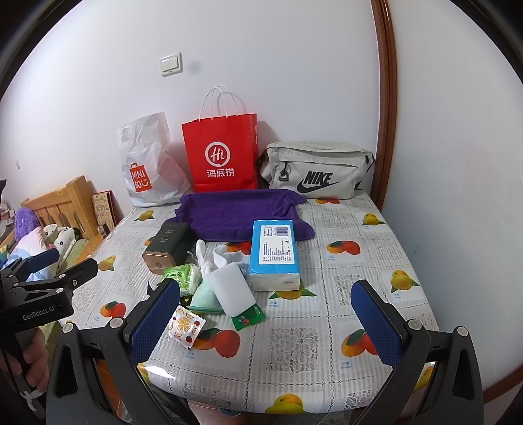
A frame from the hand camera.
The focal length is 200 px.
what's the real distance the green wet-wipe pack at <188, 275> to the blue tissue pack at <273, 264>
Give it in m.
~0.15 metres.

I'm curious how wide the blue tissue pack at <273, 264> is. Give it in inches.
~3 inches.

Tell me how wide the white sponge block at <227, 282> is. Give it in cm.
~5 centimetres.

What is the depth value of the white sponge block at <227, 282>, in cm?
~31 centimetres.

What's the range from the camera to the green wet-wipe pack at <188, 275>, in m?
~0.33 metres.

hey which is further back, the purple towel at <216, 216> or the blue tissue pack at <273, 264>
The purple towel.

